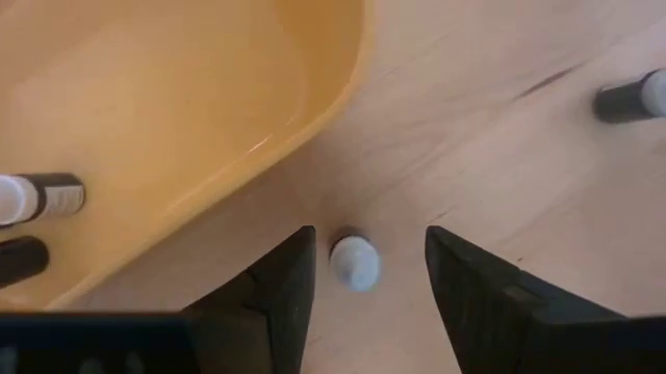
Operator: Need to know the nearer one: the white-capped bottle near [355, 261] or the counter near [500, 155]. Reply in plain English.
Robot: Between the white-capped bottle near [355, 261] and the counter near [500, 155], the lens is nearest to the white-capped bottle.
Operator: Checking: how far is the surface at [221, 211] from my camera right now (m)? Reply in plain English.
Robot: From the lens, the surface at [221, 211] is about 0.149 meters away.
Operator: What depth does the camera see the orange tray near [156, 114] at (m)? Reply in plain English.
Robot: The distance from the camera to the orange tray near [156, 114] is 0.145 meters.
